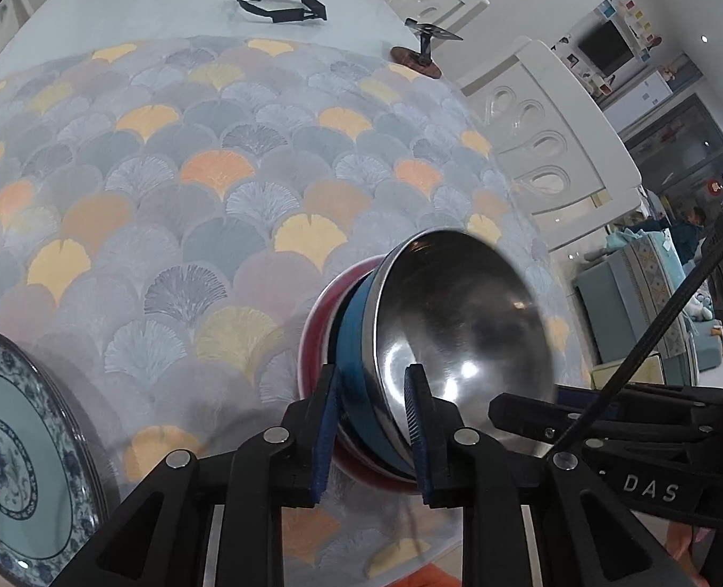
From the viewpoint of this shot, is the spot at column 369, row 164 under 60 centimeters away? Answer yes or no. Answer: yes
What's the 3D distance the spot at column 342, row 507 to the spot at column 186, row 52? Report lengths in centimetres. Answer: 44 centimeters
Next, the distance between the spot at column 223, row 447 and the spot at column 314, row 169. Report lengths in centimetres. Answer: 22 centimeters
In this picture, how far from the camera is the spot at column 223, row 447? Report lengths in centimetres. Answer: 17 centimeters
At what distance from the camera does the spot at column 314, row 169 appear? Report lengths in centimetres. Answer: 26 centimeters
